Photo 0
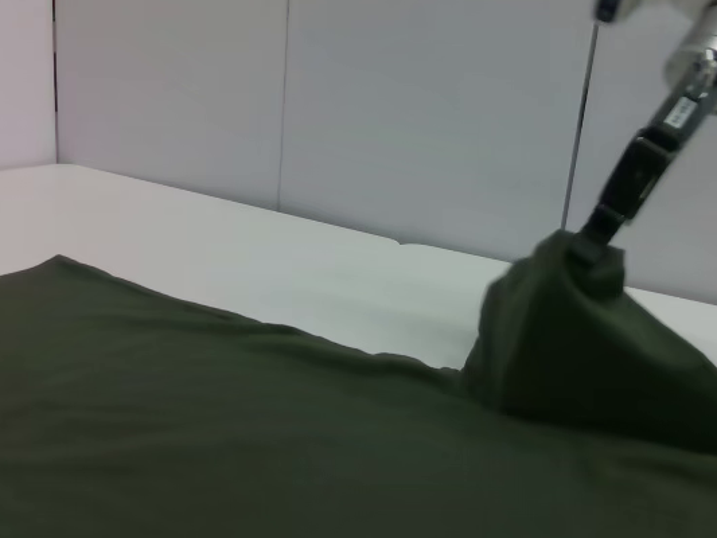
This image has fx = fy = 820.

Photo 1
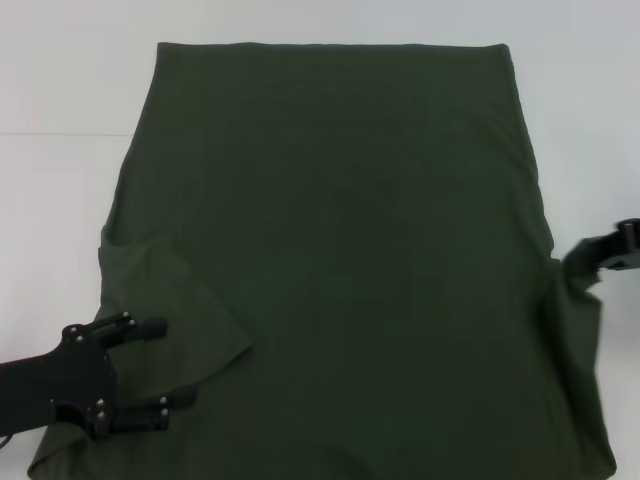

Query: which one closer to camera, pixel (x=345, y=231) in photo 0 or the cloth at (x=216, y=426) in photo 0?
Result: the cloth at (x=216, y=426) in photo 0
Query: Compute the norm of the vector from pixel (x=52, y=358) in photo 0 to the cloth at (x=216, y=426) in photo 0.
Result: 15.5 cm
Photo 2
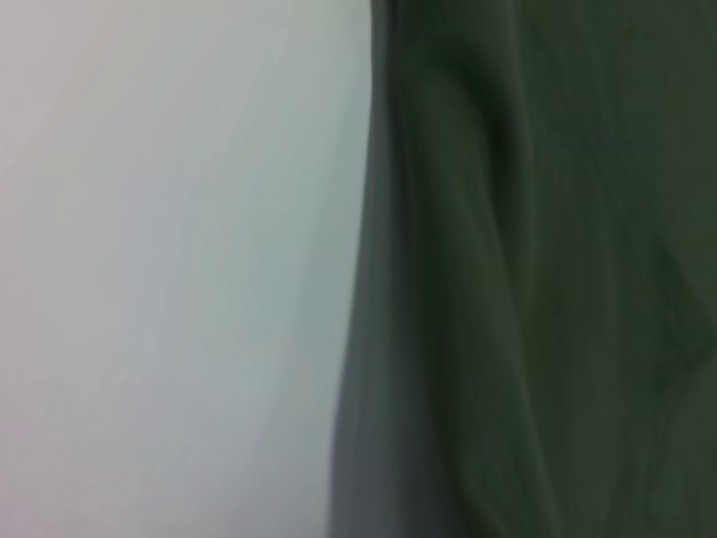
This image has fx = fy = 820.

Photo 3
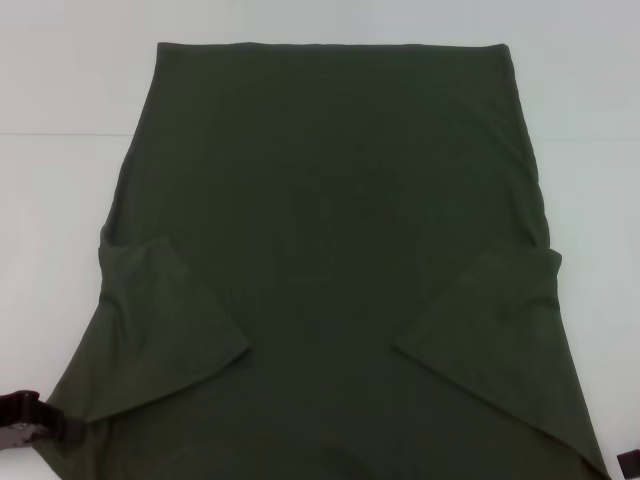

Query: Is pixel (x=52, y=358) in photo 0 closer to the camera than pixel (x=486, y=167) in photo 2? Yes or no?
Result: no
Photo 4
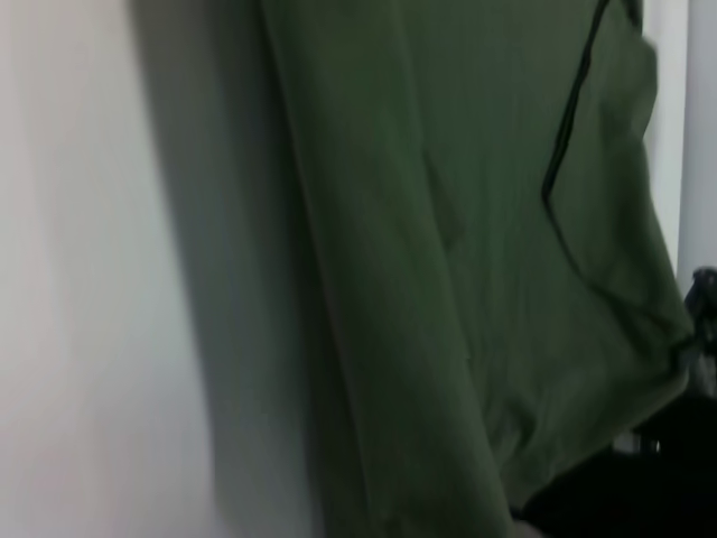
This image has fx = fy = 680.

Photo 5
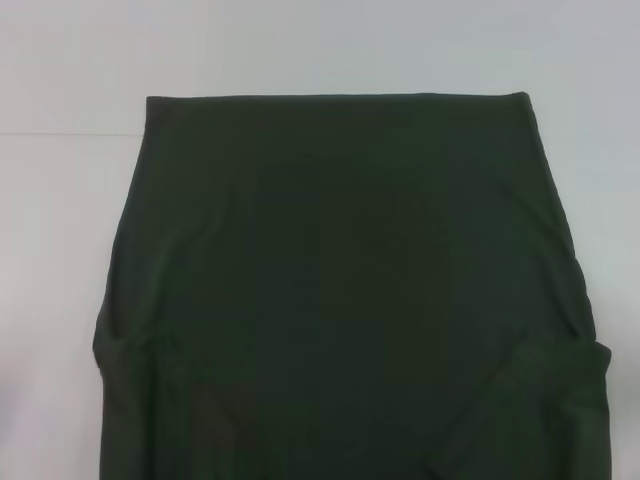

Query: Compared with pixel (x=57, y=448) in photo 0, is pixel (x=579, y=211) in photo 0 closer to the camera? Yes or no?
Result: no
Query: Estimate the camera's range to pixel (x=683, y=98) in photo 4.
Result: 80.3 cm
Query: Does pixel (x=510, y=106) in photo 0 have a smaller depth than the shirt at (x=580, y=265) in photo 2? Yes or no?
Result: no
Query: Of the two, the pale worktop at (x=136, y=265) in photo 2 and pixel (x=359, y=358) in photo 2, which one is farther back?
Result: pixel (x=359, y=358) in photo 2
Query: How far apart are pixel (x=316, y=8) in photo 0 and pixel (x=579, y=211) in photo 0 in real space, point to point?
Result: 40.2 cm
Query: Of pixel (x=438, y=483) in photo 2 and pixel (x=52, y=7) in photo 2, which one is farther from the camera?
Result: pixel (x=438, y=483) in photo 2
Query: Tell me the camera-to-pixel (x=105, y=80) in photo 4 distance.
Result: 16.6 cm
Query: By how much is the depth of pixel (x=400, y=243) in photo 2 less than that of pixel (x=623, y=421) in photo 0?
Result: 31.2 cm
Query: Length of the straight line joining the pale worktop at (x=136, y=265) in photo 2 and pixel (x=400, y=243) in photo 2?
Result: 7.7 cm
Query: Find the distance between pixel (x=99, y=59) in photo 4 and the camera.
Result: 16.4 cm
